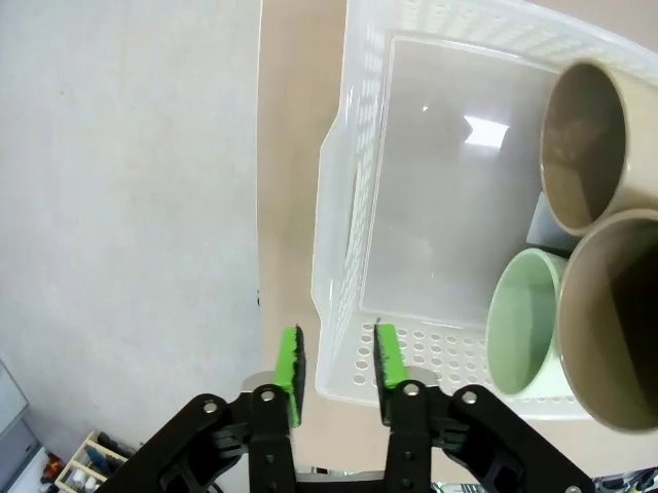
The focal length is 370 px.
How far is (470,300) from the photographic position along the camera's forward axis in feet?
0.806

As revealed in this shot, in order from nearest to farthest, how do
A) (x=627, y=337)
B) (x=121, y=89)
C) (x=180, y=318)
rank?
1. (x=627, y=337)
2. (x=121, y=89)
3. (x=180, y=318)

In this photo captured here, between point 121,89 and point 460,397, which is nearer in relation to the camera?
point 460,397

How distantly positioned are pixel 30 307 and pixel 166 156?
158.2 cm

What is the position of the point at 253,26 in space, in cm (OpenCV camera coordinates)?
(-22.6, -67.7, 96.3)

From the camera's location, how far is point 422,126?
0.203 m

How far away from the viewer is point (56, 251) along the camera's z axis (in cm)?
151.1

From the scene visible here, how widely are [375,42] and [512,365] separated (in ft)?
0.678

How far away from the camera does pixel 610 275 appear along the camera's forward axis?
142mm

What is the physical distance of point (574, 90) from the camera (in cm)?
15.9

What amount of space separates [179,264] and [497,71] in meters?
1.405

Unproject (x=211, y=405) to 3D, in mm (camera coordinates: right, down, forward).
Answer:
(-34, 45, 98)

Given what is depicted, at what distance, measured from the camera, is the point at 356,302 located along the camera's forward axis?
260 millimetres

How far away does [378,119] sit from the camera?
205 mm

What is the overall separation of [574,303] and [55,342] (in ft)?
8.568

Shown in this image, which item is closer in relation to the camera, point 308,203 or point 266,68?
point 266,68

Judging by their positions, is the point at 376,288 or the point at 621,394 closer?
the point at 621,394

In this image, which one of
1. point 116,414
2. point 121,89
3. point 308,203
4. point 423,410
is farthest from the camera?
point 116,414

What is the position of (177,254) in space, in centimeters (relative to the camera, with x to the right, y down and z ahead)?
(-59.1, 1.2, 137.5)

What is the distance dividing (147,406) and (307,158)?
7.472ft

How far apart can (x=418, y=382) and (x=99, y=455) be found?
3.440 metres

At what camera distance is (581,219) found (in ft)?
0.569

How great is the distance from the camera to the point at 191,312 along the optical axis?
1505 mm
